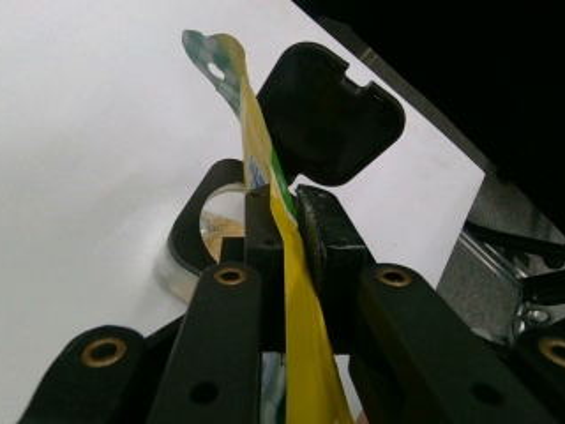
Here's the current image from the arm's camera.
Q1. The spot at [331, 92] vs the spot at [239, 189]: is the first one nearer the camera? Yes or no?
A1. Yes.

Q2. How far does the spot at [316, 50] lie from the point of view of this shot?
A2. Roughly 18.4 cm.

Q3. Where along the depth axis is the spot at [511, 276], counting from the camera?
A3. Roughly 140.0 cm.

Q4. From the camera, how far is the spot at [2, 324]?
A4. Roughly 21.7 cm.

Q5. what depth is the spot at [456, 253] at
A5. Roughly 136.6 cm.

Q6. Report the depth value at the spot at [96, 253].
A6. Roughly 25.4 cm.

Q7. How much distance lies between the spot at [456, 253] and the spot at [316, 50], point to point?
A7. Roughly 133.3 cm.

